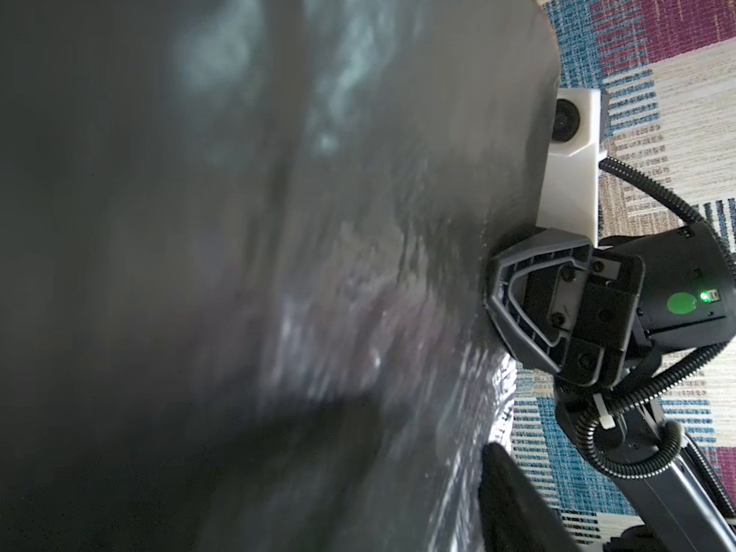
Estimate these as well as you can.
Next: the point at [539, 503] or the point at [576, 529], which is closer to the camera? point at [539, 503]
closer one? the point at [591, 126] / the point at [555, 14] point at [591, 126]
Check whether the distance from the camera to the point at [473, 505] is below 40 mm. No
